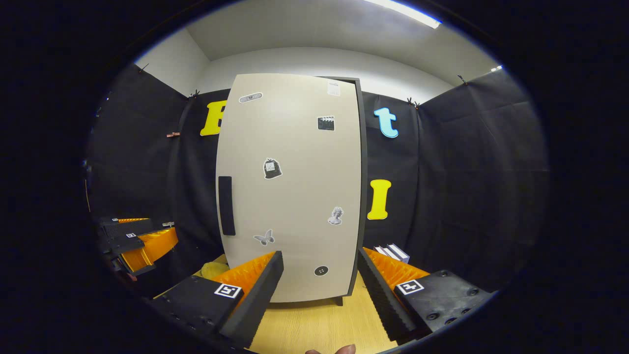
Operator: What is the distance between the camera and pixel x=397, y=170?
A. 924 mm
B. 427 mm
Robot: A.
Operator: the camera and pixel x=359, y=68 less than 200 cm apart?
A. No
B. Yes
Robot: B.
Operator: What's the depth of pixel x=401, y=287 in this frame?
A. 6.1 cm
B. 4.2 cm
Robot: A.
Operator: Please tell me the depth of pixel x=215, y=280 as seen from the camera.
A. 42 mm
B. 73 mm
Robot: B.
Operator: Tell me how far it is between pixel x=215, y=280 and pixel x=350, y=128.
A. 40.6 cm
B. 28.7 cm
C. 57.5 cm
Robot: A.
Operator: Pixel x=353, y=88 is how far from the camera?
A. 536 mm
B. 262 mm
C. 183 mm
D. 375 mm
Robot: D.
